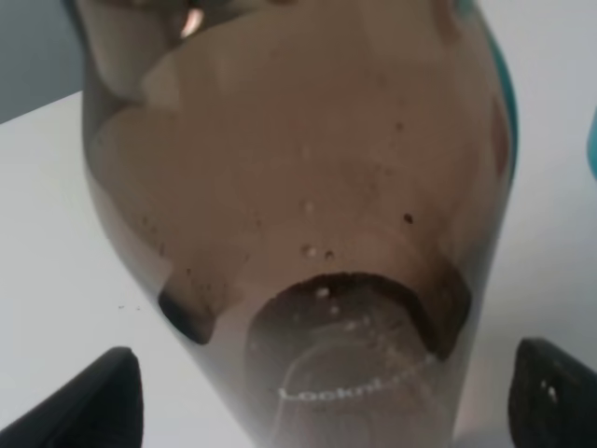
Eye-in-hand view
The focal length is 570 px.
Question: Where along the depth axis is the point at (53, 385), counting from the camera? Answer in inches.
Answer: 10in

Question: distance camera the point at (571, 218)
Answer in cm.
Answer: 26cm

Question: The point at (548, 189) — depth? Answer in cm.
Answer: 28cm

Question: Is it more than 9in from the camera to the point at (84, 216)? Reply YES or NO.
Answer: YES

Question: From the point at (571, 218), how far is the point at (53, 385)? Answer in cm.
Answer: 24cm

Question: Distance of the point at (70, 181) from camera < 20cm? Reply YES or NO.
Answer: NO

